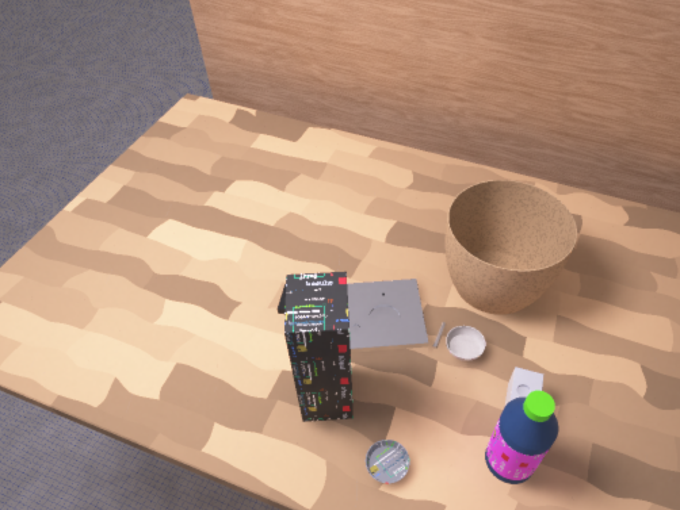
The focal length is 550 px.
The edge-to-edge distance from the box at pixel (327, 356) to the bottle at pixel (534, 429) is 0.18 m.
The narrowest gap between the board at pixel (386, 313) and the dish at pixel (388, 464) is 0.14 m.
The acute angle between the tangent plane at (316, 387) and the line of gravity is 0 deg.
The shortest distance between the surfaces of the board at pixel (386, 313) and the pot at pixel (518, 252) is 0.05 m.
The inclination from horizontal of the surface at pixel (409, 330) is 0 deg.
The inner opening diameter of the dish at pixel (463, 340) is 0.05 m.
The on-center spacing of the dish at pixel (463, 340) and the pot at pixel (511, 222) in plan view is 0.14 m.
